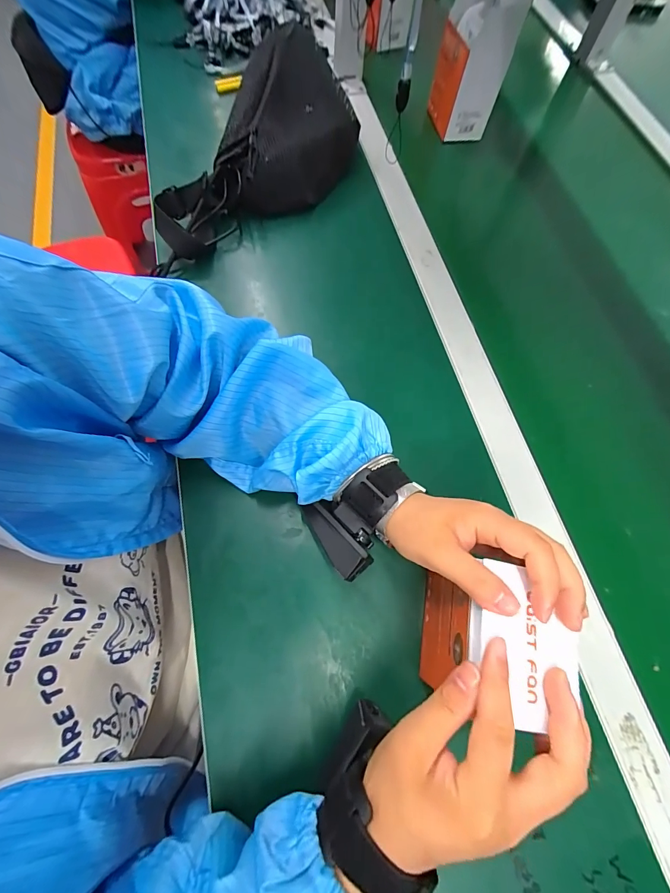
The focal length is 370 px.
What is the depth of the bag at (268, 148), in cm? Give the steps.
Edge pixels: (319, 47), (164, 274)
Actual span ~ 33.7 cm
Span in the image = sqrt((319 - 164)**2 + (274 - 47)**2) = 275 px
Depth = focal length * actual span / span in the image = 370 * 33.7 / 275 = 45.3 cm
